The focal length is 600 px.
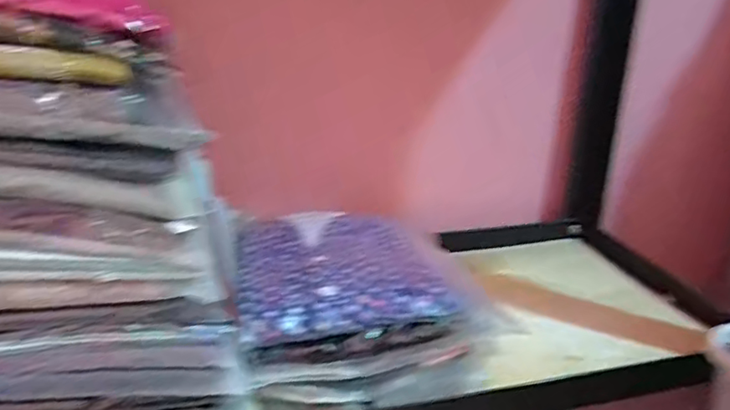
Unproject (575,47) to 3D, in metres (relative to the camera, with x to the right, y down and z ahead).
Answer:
(0.339, -0.254, 0.958)

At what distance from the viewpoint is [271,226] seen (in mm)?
823

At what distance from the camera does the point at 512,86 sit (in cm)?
106.8

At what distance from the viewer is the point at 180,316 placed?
0.517 metres

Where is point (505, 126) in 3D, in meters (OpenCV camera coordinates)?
(0.260, -0.145, 1.102)

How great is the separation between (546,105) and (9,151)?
832 mm

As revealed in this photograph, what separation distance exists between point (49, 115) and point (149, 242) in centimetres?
12.2

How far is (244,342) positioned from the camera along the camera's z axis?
57.9cm

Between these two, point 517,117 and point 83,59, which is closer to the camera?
point 83,59

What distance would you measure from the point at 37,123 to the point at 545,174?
2.819ft

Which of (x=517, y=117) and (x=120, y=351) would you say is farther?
(x=517, y=117)

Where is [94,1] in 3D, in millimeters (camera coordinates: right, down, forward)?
(-219, -165, 482)

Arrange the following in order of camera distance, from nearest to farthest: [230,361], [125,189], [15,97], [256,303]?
[15,97] → [125,189] → [230,361] → [256,303]

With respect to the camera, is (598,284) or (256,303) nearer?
(256,303)

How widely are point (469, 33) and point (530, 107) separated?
17.9 centimetres

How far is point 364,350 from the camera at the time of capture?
0.618 m

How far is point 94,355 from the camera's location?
500 mm

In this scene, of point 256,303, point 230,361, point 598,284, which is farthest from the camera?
point 598,284

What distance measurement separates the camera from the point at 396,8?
114.6 cm

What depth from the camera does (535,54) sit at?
1011 mm

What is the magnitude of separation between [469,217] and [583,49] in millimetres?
387

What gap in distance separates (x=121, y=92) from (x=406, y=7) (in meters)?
0.764

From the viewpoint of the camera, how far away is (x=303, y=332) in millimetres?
594
